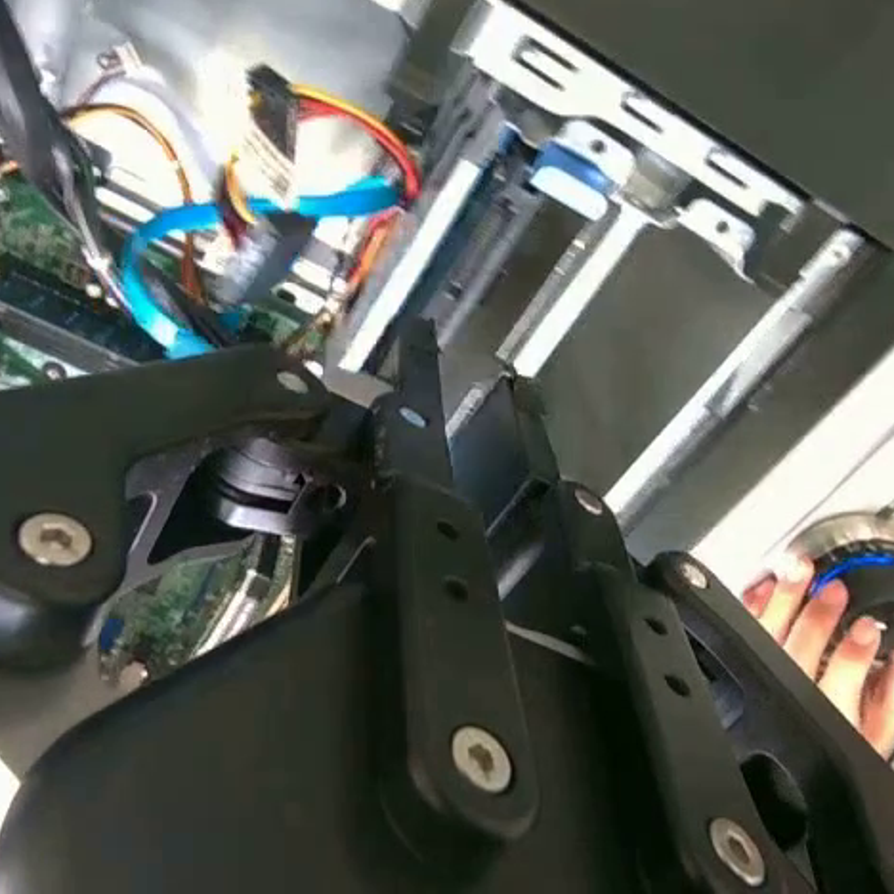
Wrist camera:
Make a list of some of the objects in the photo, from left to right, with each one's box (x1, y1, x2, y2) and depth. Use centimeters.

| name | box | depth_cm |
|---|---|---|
| green circuit board | [113, 554, 245, 678] | 45.0 |
| blue flat cable | [120, 178, 399, 359] | 23.1 |
| green circuit board | [241, 304, 325, 355] | 34.5 |

